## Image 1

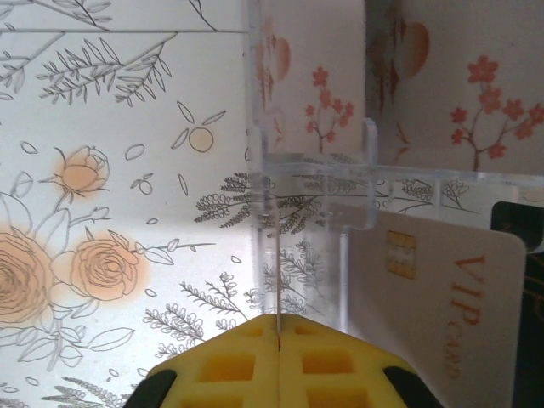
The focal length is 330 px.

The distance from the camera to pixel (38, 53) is 118 mm.
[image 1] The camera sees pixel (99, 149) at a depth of 125 mm.
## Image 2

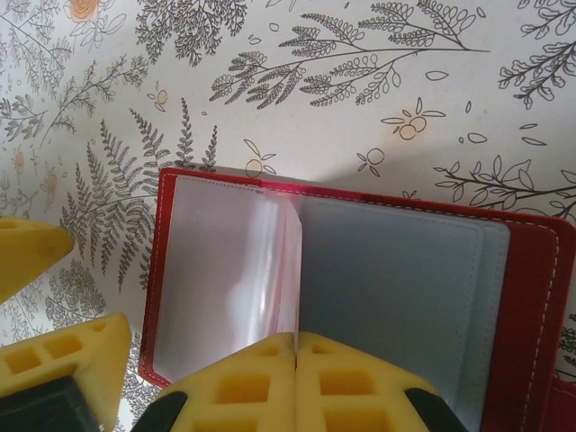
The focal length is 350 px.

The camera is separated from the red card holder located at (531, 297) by 92 mm.
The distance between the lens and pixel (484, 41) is 102 mm.
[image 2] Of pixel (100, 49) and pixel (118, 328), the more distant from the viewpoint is pixel (100, 49).
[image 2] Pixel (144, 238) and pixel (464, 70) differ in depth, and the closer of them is pixel (464, 70).
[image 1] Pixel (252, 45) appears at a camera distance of 120 mm.
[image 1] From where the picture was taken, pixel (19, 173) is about 125 mm away.
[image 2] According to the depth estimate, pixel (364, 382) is 70 mm from the camera.
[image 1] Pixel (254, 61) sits 120 mm from the camera.
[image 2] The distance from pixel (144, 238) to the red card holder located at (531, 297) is 170 mm.
